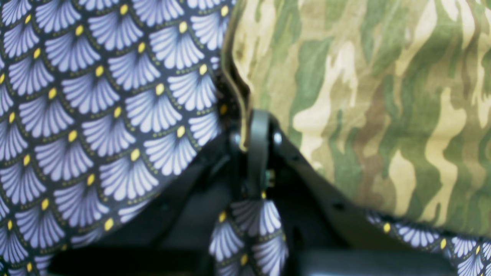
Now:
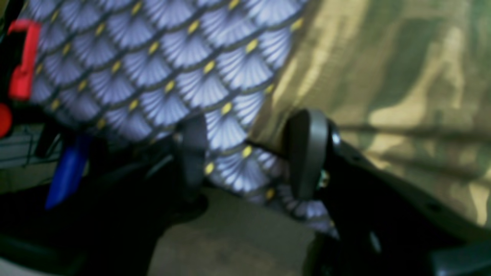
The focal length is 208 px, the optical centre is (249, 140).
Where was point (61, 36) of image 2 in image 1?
out of view
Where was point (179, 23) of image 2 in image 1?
out of view
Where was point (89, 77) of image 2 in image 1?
out of view
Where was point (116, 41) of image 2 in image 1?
out of view
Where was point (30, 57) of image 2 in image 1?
out of view
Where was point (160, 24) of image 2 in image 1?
out of view
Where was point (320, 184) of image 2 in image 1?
on the gripper
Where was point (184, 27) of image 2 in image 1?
out of view
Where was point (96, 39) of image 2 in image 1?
out of view
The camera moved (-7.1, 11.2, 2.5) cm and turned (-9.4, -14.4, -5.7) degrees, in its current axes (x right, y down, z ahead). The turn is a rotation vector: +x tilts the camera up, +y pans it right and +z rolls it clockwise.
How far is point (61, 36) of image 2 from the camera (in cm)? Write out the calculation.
Match in image 1: out of view, so can't triangulate
Depth ≈ 14.2 cm
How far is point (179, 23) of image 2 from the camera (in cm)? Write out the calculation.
Match in image 1: out of view, so can't triangulate
Depth ≈ 12.7 cm
